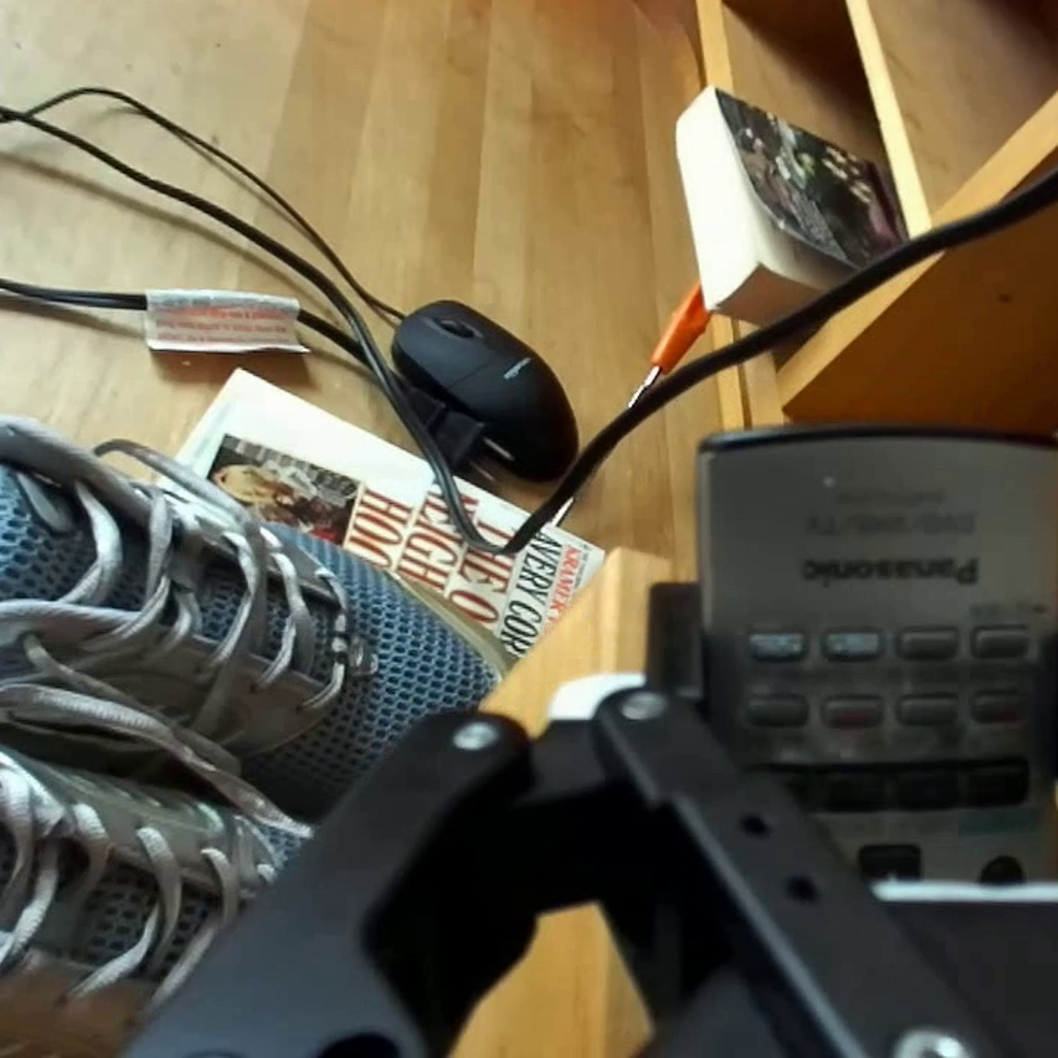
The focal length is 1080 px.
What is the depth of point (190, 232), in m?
0.495
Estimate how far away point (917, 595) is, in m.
0.145
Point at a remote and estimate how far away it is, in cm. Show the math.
Pixel: (880, 545)
Opposite edges: (702, 655), (1052, 653)
Span in pixels = √((1052 − 702)² + (655 − 653)²) = 350 px
Actual span ≈ 4.7 cm
Distance = focal length × actual span ÷ span in pixels = 1080 × 4.7 ÷ 350 = 14.5 cm
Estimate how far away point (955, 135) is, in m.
0.389
